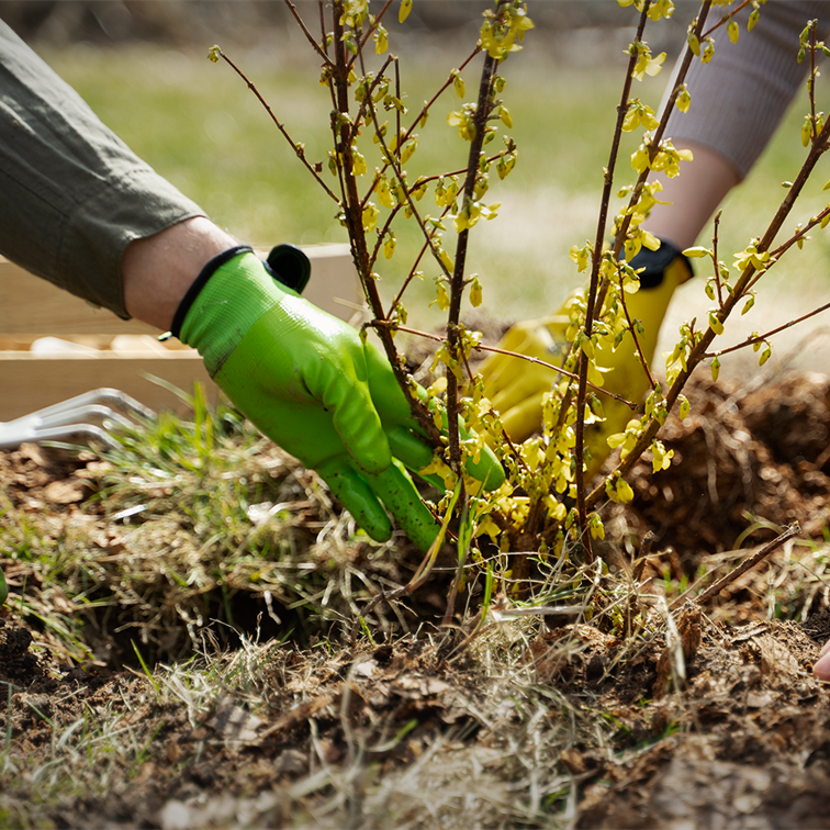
For my lab report, what is the width of the green rubber glove seen at (314, 393) in cm? Leave out the unit. 8.0
Now determine: the wooden crate or the green rubber glove seen at (314, 393), which is farther from the camera? wooden crate
what depth is the yellow work glove seen at (616, 363) at
In cm, please. Leave out the unit. 65.6
